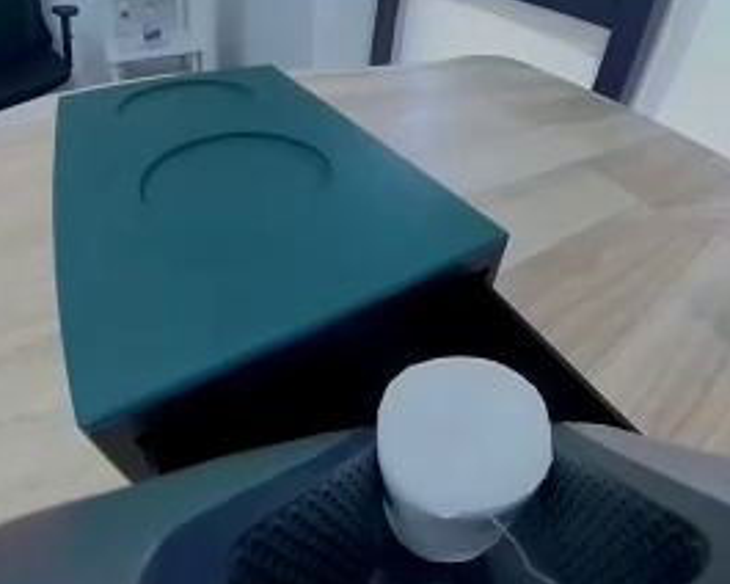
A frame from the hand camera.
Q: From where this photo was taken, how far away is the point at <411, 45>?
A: 1386 millimetres
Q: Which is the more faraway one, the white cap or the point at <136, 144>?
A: The point at <136, 144>
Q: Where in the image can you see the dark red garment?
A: Can't see any dark red garment
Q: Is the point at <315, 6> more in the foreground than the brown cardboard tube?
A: Not in this picture
